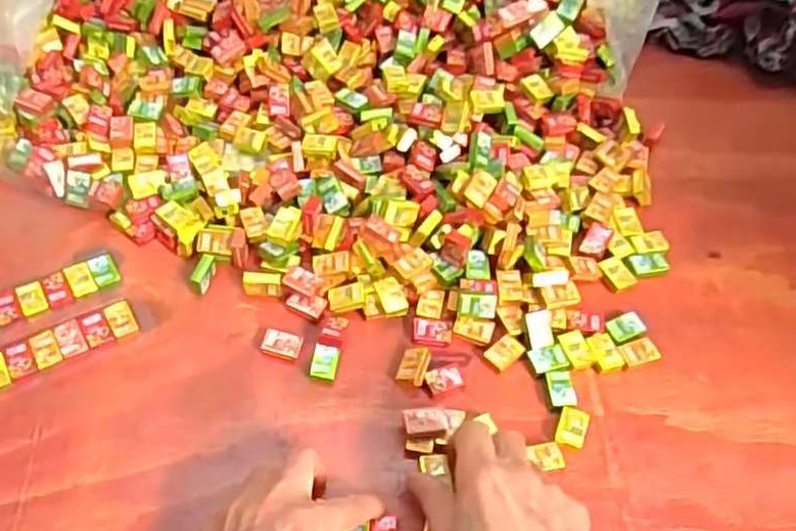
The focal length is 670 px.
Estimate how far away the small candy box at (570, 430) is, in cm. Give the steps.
Endpoints: (577, 408), (566, 446)
Real span ≈ 2.5 cm
Apparent span = √((577 - 566)² + (446 - 408)²) = 40 px
Distance from the camera = focal length × real span / apparent span = 670 × 2.5 / 40 = 41.9 cm
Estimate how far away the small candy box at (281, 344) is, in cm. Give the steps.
Endpoints: (262, 338), (300, 350)
Real span ≈ 2.7 cm
Apparent span = √((300 - 262)² + (350 - 338)²) = 40 px
Distance from the camera = focal length × real span / apparent span = 670 × 2.7 / 40 = 45.2 cm
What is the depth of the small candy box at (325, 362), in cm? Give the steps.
Endpoints: (328, 345), (320, 380)
Real span ≈ 2.4 cm
Apparent span = √((328 - 320)² + (380 - 345)²) = 36 px
Distance from the camera = focal length × real span / apparent span = 670 × 2.4 / 36 = 44.7 cm
